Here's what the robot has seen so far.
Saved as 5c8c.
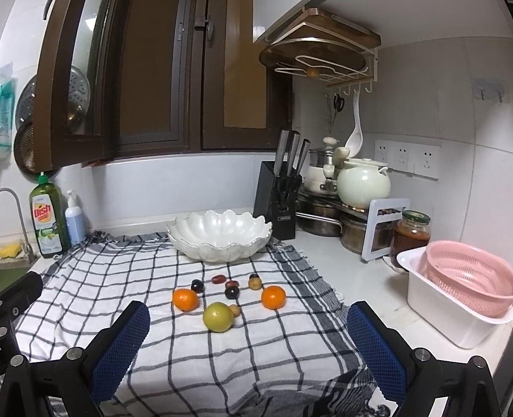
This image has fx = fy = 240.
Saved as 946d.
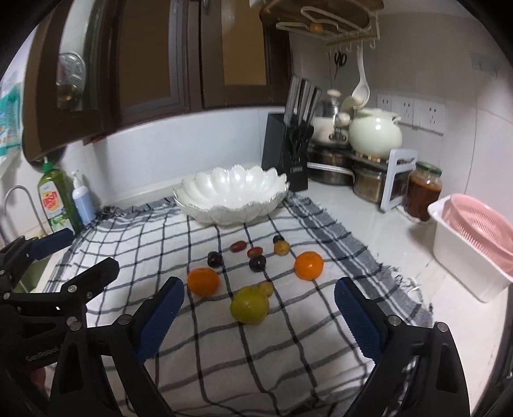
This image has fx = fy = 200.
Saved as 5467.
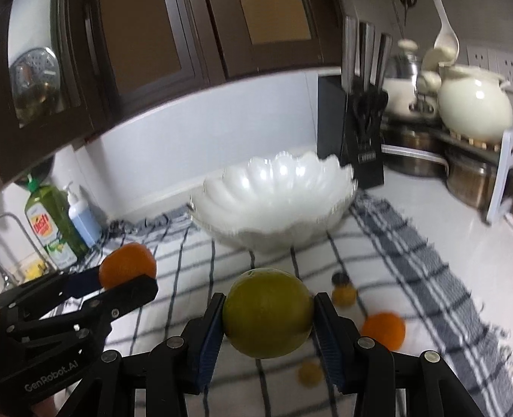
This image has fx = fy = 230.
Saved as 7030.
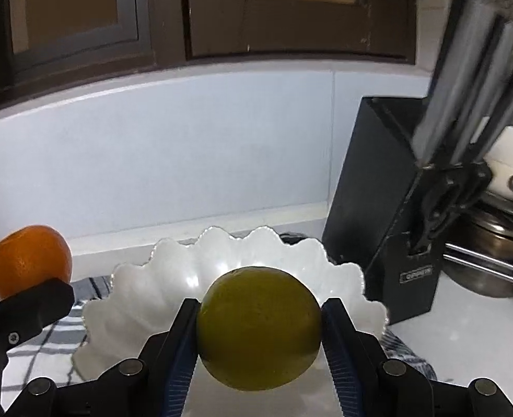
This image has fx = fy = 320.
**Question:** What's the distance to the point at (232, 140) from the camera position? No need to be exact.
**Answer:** Looks like 39 centimeters.

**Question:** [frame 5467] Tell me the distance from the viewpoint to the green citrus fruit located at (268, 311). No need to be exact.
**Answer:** I'd say 9 centimeters.

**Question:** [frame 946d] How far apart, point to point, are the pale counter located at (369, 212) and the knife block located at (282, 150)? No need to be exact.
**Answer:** About 28 centimeters apart.

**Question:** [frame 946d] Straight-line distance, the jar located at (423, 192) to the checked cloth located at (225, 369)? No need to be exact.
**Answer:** approx 54 centimeters

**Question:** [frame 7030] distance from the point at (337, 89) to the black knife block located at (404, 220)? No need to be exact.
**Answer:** My estimate is 21 centimeters.

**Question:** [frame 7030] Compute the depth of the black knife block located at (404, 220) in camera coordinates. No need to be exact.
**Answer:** I'd say 26 centimeters.

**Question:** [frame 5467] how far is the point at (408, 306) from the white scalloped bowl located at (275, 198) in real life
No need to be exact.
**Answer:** Roughly 32 centimeters in a straight line.

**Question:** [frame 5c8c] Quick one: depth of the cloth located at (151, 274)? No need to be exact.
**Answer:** Looks like 50 centimeters.

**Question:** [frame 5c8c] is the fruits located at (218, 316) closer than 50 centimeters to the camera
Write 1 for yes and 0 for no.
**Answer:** 1

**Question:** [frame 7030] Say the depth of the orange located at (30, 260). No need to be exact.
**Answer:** 12 centimeters.

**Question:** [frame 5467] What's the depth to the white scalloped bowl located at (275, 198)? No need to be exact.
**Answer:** 47 centimeters.

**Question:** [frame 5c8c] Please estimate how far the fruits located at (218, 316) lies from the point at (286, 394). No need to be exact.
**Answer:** My estimate is 16 centimeters.

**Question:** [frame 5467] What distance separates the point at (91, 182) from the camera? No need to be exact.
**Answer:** The camera is 49 centimeters from the point at (91, 182).

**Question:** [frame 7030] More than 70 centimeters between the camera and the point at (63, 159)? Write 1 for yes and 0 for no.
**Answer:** 0

